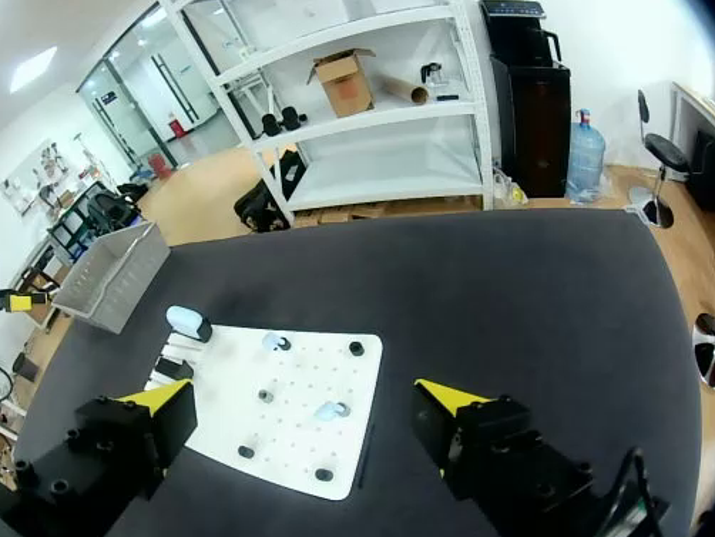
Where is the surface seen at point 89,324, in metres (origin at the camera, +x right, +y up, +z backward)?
(-0.590, -0.120, -0.464)

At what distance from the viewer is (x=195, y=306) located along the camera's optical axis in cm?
39.9

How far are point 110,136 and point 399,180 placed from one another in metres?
4.061

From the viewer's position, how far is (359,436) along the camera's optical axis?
0.226 metres

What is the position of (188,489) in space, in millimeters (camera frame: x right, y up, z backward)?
(-164, -230, -211)

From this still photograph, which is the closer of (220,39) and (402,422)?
(402,422)

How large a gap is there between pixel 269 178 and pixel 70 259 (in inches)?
120.39

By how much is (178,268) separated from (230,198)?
2095 mm

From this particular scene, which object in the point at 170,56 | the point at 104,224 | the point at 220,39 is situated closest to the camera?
the point at 220,39

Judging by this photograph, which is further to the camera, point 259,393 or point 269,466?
point 259,393

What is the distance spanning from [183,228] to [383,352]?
100.02 inches

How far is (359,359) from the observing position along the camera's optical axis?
27.8 cm

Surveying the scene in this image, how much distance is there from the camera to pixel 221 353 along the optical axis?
32.1 cm

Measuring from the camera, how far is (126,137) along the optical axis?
2.962 metres

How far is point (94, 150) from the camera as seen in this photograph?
2.823 metres

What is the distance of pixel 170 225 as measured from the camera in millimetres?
2432

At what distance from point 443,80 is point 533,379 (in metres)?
1.455

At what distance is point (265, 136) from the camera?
1.420m

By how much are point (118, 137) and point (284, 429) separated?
451.3 centimetres

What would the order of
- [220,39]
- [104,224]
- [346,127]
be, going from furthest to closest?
1. [104,224]
2. [220,39]
3. [346,127]

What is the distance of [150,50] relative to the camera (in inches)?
92.90

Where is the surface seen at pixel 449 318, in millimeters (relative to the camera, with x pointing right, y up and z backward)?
(92, -48, -288)
